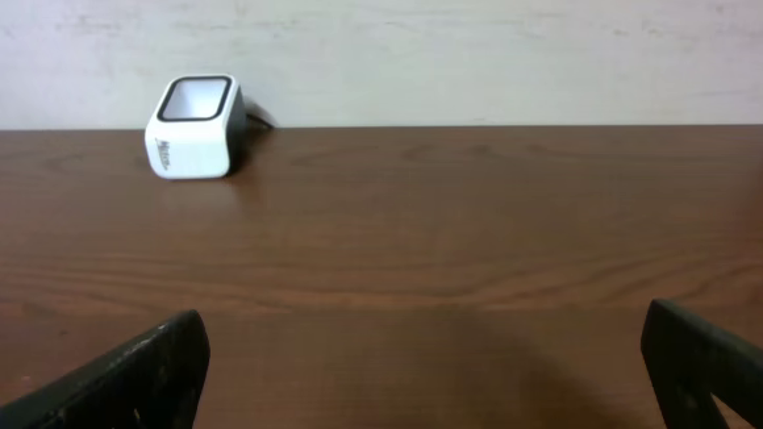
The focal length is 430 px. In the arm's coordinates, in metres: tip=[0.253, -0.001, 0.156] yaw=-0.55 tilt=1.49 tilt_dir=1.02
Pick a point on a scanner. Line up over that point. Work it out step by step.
Scanner: pixel (195, 126)
Spot straight below the gripper: below the picture
Error right in the picture ≈ -0.243 m
Error up in the picture ≈ 0.366 m
Picture right, in the arm's axes = (cos(yaw), sin(yaw)) = (cos(-0.55), sin(-0.55)) = (0.853, -0.523)
Picture up, in the arm's axes = (-sin(yaw), cos(yaw)) = (0.523, 0.853)
Move = error right * picture right + error up * picture up = -0.243 * (0.853, -0.523) + 0.366 * (0.523, 0.853) = (-0.016, 0.439) m
Goal = tip + move = (0.253, -0.001) + (-0.016, 0.439) = (0.237, 0.438) m
Distance to move = sqrt((-0.016)^2 + 0.439^2) = 0.439 m
Already lined up (within 0.02 m)? 0.439 >= 0.02, so no
